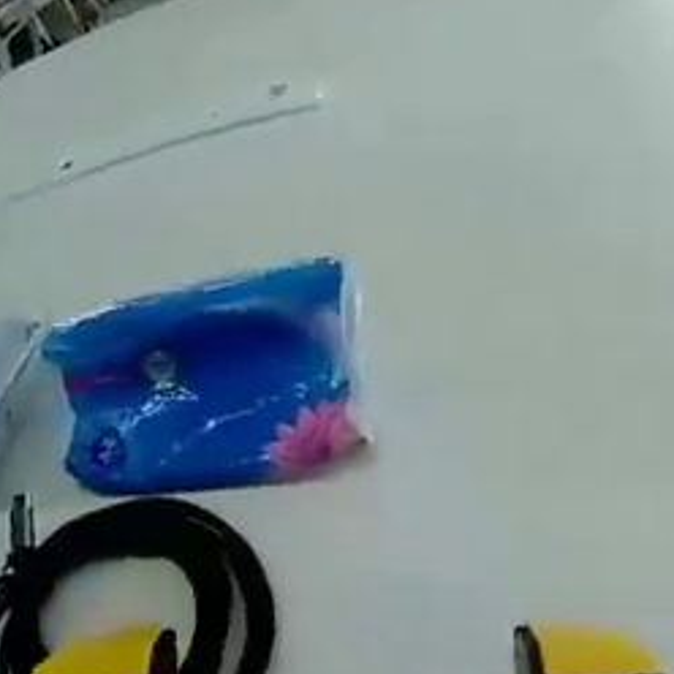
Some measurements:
| the blue tissue pack @ (205, 387) camera depth | 22.0 cm |
| width (the blue tissue pack @ (205, 387)) | 7.8 cm |
